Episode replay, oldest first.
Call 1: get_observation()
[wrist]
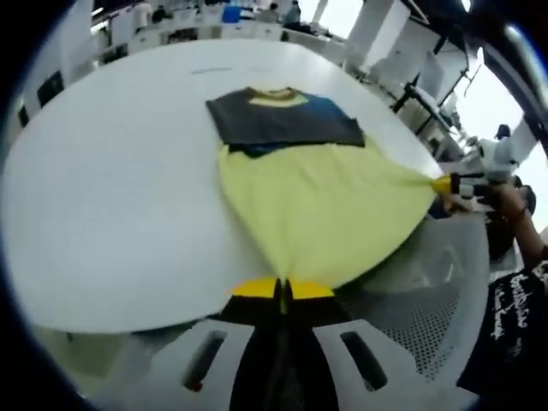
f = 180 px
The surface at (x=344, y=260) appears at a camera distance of 16.7 centimeters.
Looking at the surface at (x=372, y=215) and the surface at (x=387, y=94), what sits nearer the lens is the surface at (x=372, y=215).
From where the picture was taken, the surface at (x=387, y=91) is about 323.8 centimeters away.
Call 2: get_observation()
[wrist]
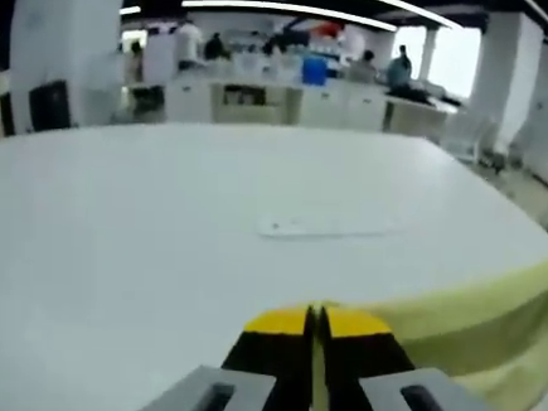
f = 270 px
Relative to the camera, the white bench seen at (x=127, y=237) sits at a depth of 37.7 centimeters.
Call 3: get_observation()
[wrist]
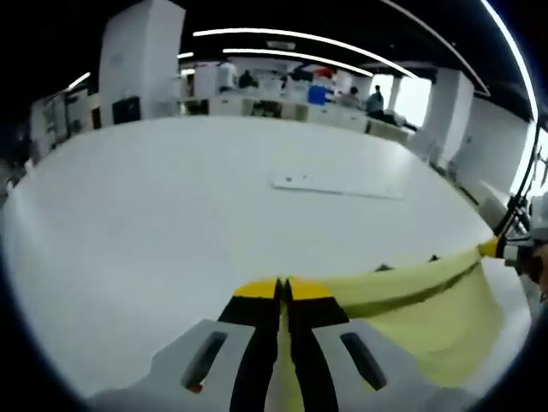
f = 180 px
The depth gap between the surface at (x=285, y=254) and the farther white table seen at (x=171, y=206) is 3.6 centimeters.
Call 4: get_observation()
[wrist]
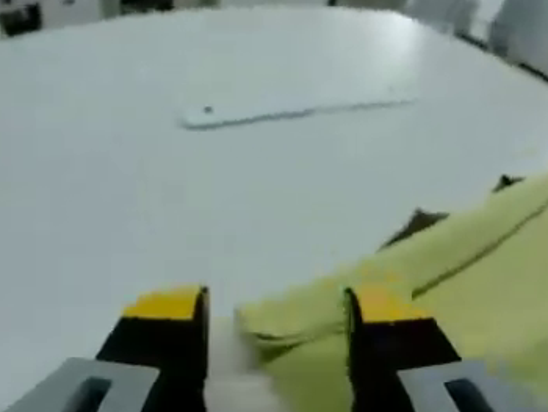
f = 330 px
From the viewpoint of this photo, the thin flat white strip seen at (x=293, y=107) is 32.1 centimeters away.
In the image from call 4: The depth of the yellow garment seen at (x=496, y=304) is 15.3 centimeters.
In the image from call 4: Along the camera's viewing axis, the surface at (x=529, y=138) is 31.5 centimeters out.
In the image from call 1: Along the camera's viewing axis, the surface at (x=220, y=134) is 26.8 centimeters out.
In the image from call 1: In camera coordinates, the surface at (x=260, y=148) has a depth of 27.0 centimeters.
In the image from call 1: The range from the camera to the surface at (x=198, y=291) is 15.6 centimeters.
